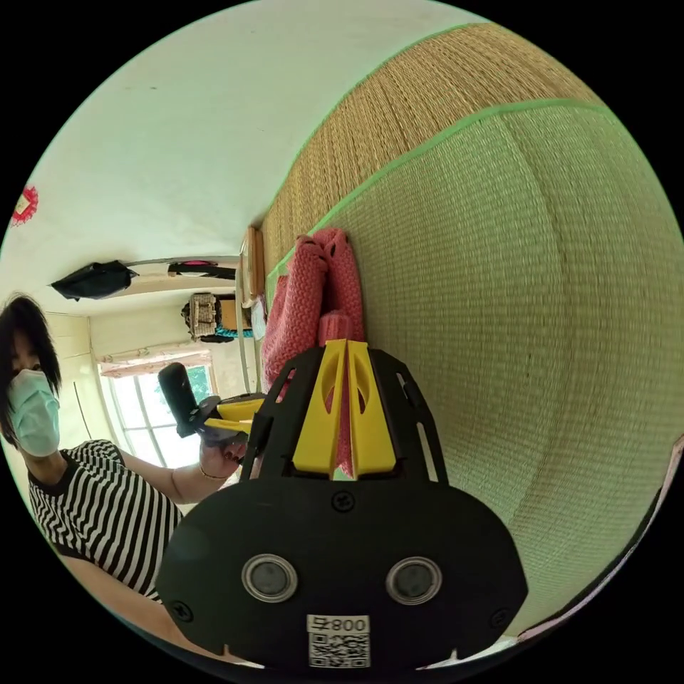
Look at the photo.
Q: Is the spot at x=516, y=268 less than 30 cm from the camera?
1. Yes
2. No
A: 1
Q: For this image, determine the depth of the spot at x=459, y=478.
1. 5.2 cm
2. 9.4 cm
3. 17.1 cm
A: 3
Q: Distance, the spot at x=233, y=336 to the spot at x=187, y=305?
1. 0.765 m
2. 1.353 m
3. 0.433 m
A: 1
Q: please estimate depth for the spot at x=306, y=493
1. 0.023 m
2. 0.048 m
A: 2
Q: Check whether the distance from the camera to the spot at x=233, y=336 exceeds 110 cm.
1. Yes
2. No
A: 1
